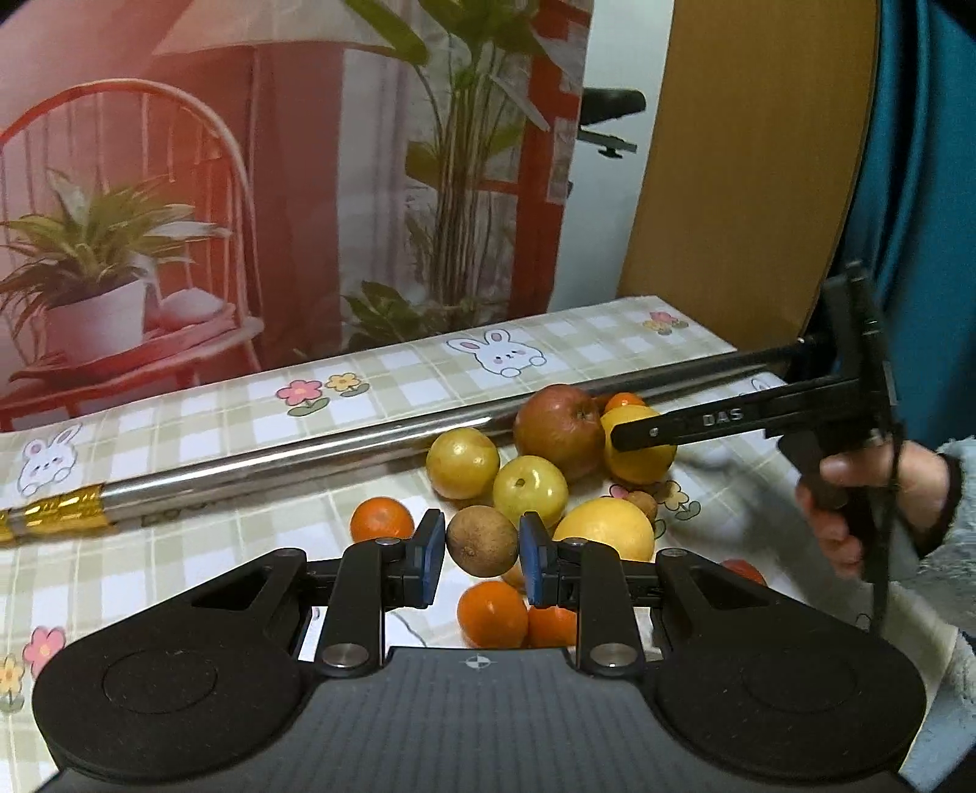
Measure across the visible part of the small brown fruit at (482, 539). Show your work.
Real span ≈ 2.2 cm
Edge pixels: (482, 505), (482, 577)
Apparent span = 577 − 505 = 72 px
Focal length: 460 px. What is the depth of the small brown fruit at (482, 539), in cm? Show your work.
Depth = focal length × real span ÷ apparent span = 460 × 2.2 ÷ 72 = 14.1 cm
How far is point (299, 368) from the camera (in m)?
0.388
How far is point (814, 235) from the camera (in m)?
0.444
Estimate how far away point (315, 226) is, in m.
0.477
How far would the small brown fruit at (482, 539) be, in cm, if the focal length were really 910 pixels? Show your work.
Depth = focal length × real span ÷ apparent span = 910 × 2.2 ÷ 72 = 27.8 cm
